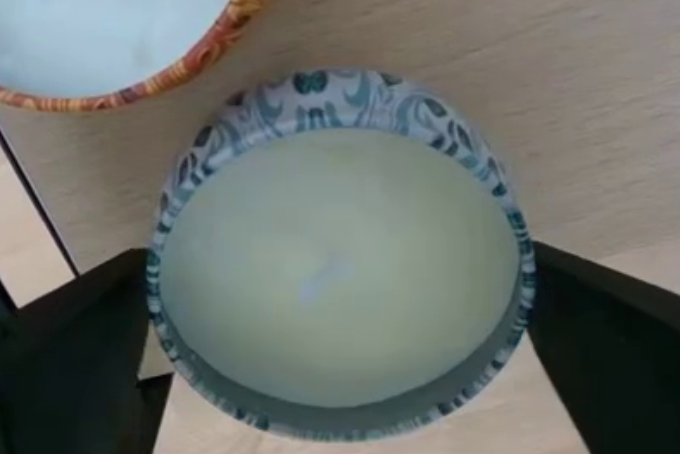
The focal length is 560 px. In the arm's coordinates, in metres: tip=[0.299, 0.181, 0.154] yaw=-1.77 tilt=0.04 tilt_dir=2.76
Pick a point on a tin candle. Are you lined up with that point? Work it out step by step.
Tin candle: at (339, 264)
Where the gripper would land: (328, 263)
Gap right in the image ≈ 0.001 m
Gap up in the image ≈ 0.006 m
Image right, in the arm's axes = (cos(yaw), sin(yaw)) = (cos(-1.77), sin(-1.77)) = (-0.198, -0.980)
Image up, in the arm's axes = (-sin(yaw), cos(yaw)) = (0.980, -0.198)
Move = gap right * image right + gap up * image up = 0.001 * (-0.198, -0.980) + 0.006 * (0.980, -0.198) = (0.006, -0.002) m
New position = tip + move = (0.299, 0.181) + (0.006, -0.002) = (0.305, 0.179) m
Distance to move = sqrt(0.006^2 + (-0.002)^2) = 0.006 m
Lined up (within 0.02 m)? 0.006 < 0.02, so yes
